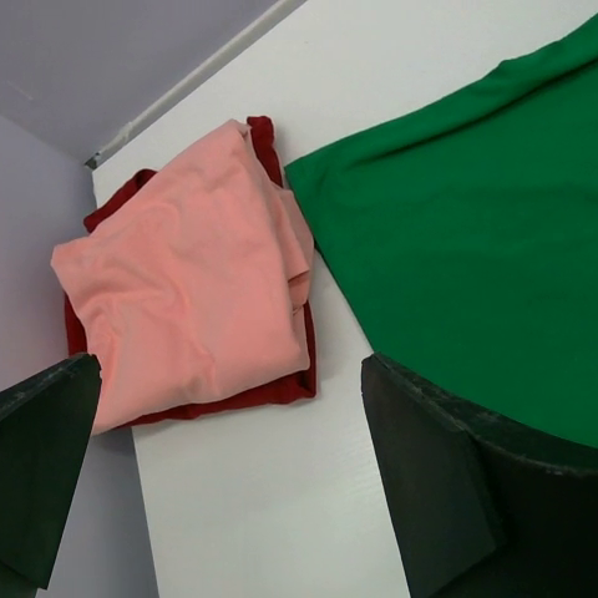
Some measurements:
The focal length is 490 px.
the green cloth at 475,221 left/right of gripper ... right
forward gap from fingertips along the gripper's pointing direction to the green cloth at 475,221 ... 18cm
